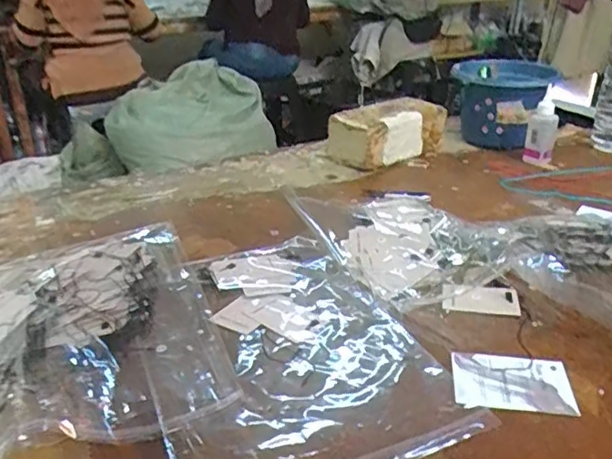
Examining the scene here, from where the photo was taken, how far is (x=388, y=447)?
0.45m

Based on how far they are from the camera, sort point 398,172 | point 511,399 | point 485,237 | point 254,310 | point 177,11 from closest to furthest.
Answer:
point 511,399, point 254,310, point 485,237, point 398,172, point 177,11

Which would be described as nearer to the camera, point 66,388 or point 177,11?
point 66,388

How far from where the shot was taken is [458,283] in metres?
0.65

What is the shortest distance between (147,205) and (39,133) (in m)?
1.83

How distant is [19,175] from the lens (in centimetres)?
201.3

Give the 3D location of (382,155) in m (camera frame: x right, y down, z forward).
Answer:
(0.126, -0.122, 0.954)

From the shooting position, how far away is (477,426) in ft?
1.55

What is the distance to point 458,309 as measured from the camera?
0.62 meters

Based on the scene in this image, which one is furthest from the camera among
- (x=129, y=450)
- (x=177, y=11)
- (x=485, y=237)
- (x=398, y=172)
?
(x=177, y=11)

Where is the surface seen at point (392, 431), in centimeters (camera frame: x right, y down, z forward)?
(6.9, 16.1, 46.6)

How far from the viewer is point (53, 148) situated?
2.52 meters

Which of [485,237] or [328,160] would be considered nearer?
[485,237]

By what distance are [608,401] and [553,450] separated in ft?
0.28

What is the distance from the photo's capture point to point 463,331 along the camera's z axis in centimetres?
58.9

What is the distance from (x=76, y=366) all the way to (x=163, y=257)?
0.20 metres

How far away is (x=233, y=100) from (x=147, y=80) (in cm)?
33.8

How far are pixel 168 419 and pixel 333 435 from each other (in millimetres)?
134

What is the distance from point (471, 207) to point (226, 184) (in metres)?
0.37

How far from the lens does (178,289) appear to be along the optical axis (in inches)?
25.37

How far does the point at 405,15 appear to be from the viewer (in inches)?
109.29

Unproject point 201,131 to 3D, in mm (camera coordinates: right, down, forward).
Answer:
(-371, -348, 2080)

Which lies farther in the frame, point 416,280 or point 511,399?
point 416,280
